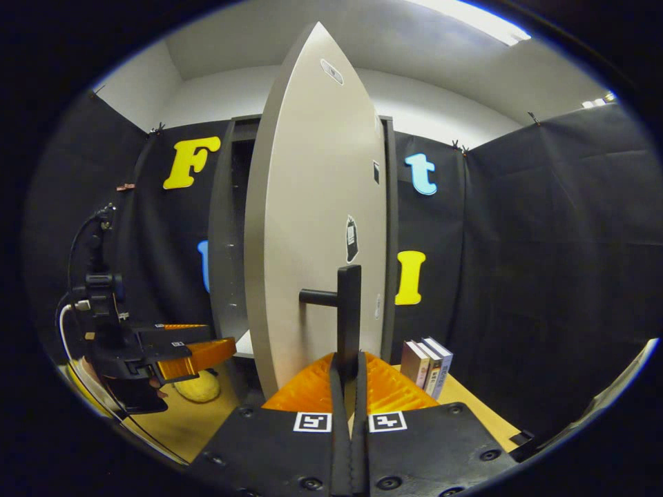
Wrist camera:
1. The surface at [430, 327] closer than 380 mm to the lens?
No.
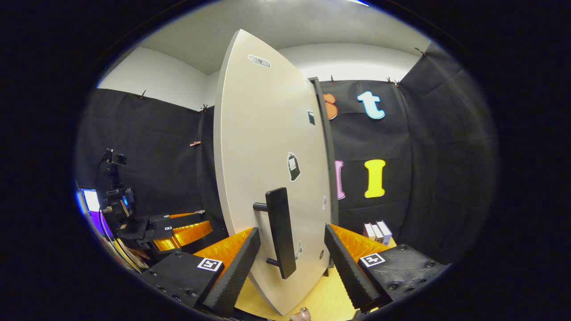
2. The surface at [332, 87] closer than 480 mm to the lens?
No.
